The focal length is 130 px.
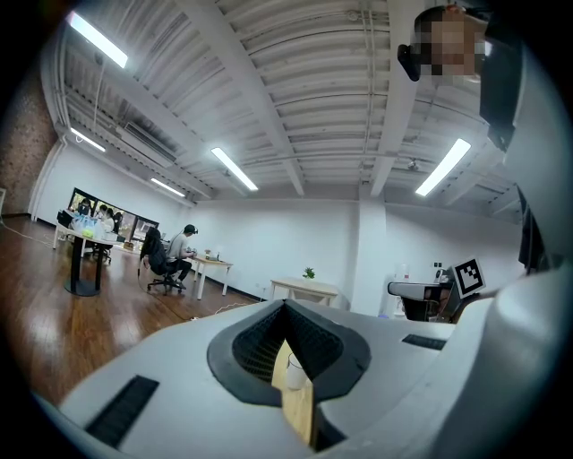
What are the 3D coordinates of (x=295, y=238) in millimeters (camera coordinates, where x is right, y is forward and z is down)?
(223, 2825, 221)

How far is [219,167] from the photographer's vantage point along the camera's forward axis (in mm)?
2506

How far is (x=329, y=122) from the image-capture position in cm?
147.5

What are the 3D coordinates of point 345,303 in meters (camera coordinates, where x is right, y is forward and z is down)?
(1.112, 2.170, 1.376)

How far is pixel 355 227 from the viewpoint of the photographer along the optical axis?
2465 mm

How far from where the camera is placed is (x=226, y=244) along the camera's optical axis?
3.422 m

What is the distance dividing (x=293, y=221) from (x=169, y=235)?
454.9cm

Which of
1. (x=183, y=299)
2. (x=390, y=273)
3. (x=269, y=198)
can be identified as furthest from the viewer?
(x=269, y=198)

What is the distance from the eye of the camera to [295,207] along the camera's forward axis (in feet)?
9.854

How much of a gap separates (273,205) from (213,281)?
258.2cm

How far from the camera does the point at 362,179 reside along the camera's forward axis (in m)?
2.376

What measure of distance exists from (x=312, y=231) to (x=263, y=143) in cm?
189.1

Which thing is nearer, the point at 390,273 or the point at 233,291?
the point at 390,273

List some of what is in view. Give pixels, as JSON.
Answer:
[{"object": "cup", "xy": [293, 369]}]

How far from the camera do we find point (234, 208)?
366.0 centimetres

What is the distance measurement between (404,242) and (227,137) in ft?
12.109

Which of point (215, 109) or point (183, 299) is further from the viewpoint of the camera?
point (183, 299)

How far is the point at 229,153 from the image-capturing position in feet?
7.801
